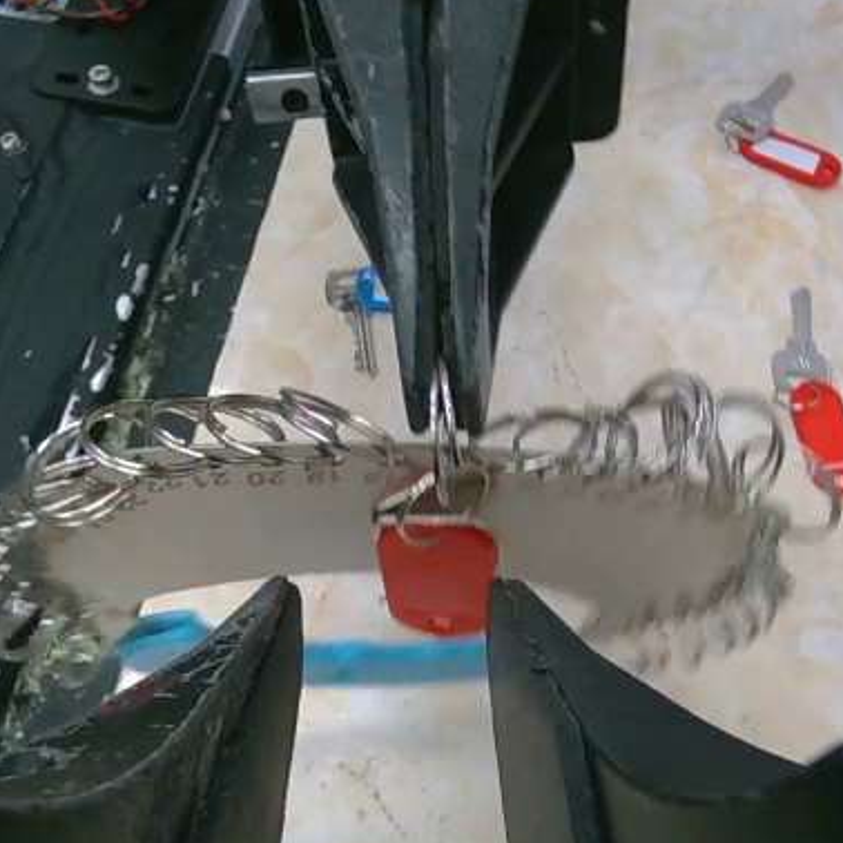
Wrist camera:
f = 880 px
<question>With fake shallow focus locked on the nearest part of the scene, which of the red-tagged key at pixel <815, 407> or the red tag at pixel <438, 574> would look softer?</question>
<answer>the red-tagged key</answer>
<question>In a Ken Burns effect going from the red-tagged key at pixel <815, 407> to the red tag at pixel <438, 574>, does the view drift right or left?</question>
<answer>left</answer>
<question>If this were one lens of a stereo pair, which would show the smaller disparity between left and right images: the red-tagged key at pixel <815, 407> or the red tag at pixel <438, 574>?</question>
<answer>the red-tagged key</answer>
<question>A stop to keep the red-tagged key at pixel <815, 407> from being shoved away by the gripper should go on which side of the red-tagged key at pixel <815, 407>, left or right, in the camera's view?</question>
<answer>right</answer>
